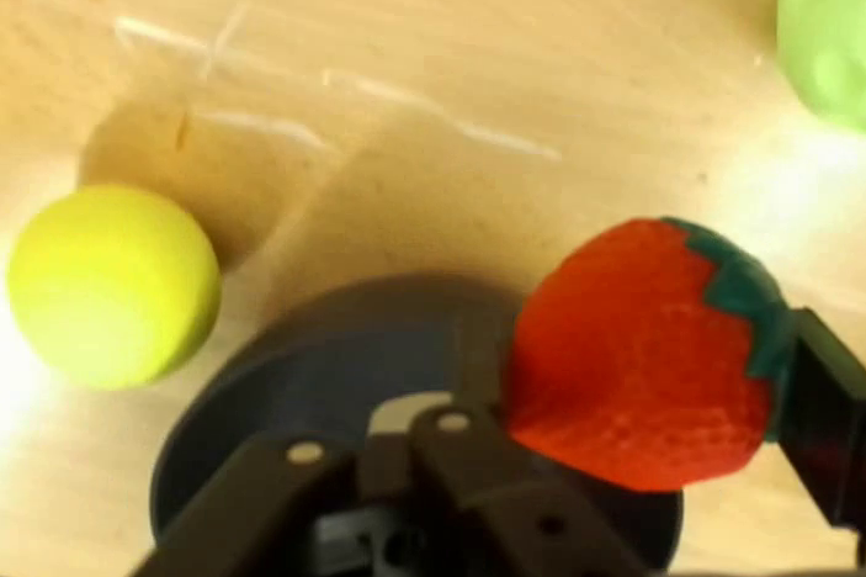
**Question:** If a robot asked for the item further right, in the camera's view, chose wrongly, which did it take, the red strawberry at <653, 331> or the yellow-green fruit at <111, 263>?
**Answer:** The yellow-green fruit

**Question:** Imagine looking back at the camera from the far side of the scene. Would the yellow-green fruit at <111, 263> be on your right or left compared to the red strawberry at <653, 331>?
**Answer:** Right

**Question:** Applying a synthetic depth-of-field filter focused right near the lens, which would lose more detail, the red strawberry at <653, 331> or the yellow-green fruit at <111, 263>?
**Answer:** The yellow-green fruit

